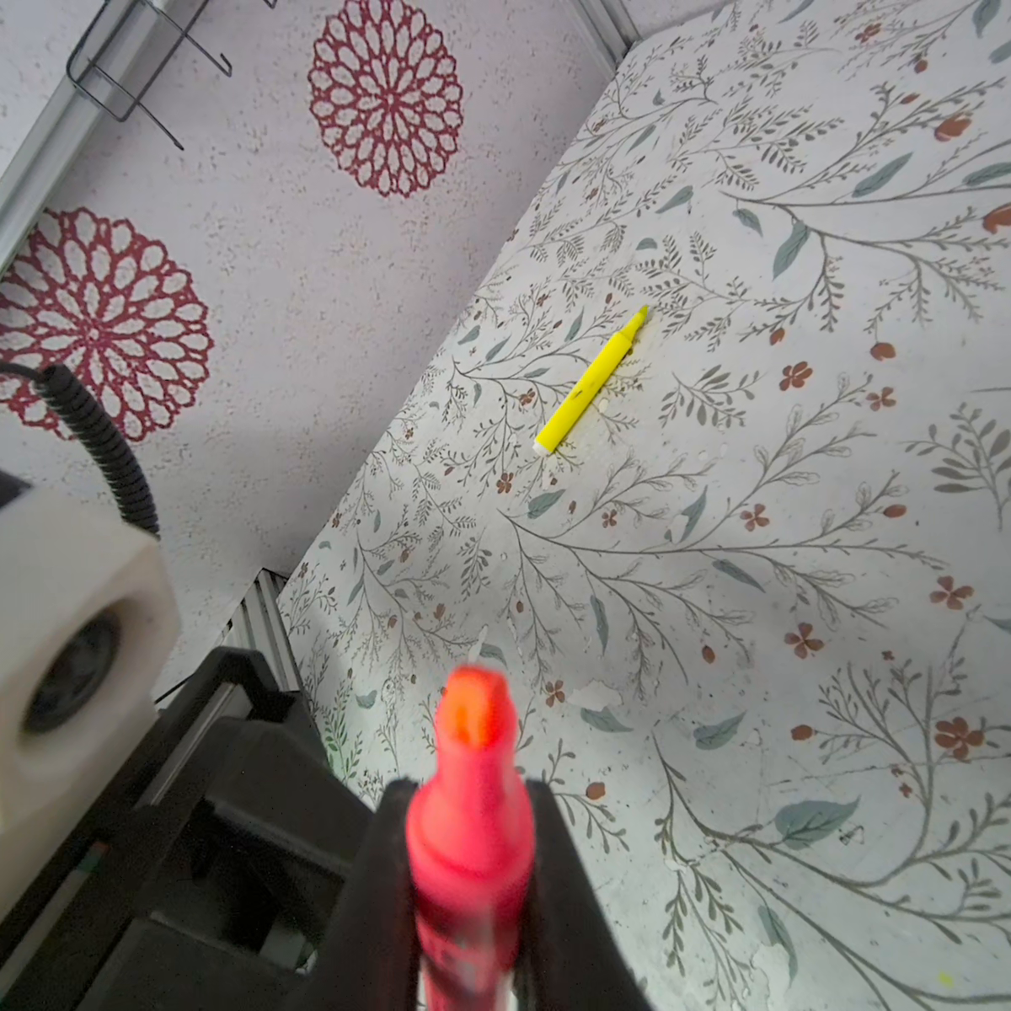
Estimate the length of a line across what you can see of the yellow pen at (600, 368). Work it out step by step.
Real span ≈ 12.5 cm
Edges: (538, 454), (646, 306)
Span in the image = √((646 − 538)² + (454 − 306)²) = 183 px
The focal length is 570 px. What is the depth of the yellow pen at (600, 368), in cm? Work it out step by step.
Depth = focal length × real span ÷ span in the image = 570 × 12.5 ÷ 183 = 38.9 cm
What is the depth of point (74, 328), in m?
0.537
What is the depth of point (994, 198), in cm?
27.1
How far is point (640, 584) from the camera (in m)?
0.316
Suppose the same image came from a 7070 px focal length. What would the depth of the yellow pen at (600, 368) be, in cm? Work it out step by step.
Depth = focal length × real span ÷ span in the image = 7070 × 12.5 ÷ 183 = 482.9 cm
